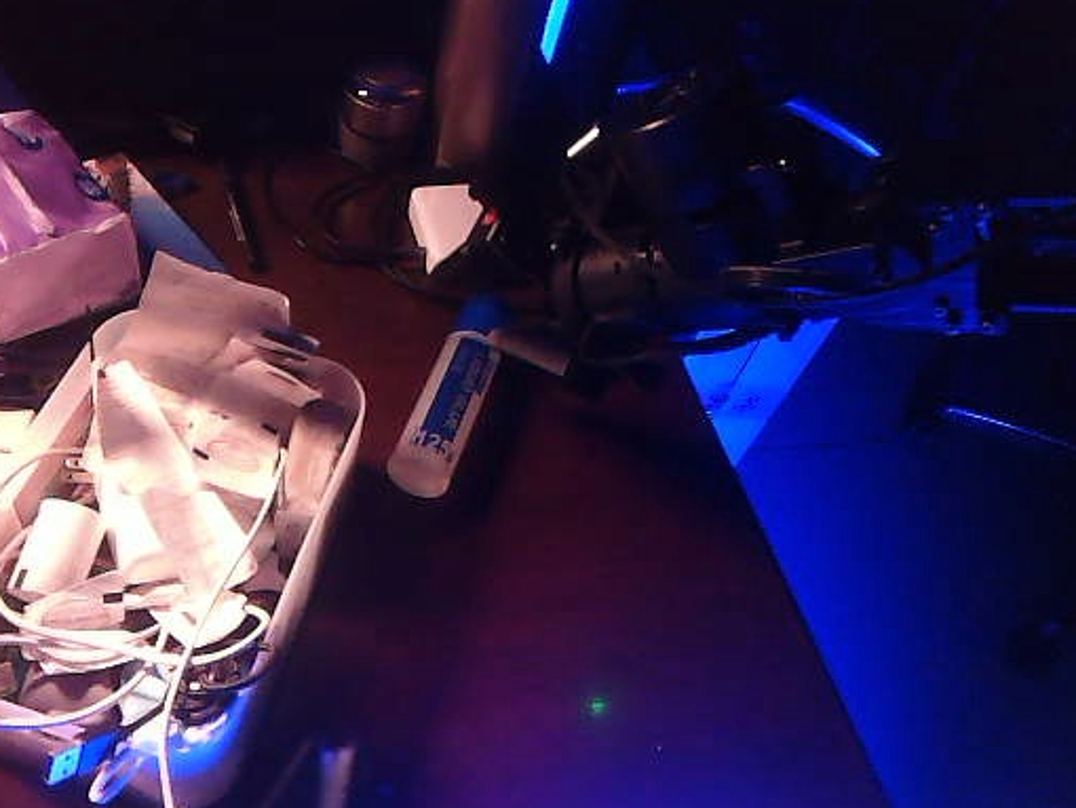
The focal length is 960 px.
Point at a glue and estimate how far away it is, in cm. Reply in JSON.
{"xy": [450, 414], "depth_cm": 59.8}
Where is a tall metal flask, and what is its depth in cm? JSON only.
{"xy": [492, 28], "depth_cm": 66.6}
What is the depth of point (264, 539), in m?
0.461
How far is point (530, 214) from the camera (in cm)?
49.3
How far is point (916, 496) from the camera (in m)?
1.589
